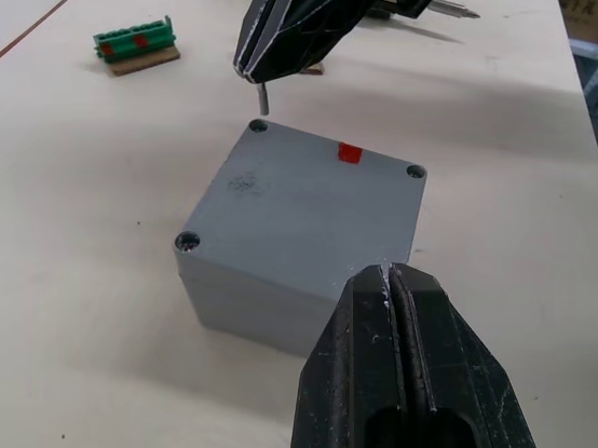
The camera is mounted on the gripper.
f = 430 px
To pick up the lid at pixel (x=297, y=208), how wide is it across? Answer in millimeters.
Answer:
73
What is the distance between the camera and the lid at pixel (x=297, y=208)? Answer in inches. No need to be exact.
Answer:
6
